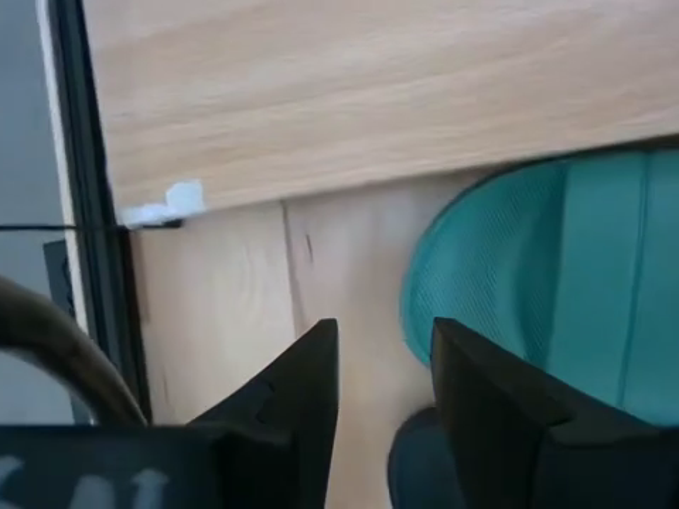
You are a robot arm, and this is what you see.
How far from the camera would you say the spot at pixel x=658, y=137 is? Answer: 15.3 cm
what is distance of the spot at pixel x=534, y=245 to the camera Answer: 17.9 cm
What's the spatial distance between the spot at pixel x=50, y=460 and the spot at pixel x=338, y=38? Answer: 17.0 cm
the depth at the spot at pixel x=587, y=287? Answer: 15.2 cm
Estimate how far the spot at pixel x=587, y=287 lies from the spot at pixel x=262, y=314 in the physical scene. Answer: 15.2 cm
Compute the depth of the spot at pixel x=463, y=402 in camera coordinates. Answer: 8.3 cm
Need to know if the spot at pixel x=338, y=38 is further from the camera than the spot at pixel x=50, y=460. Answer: Yep
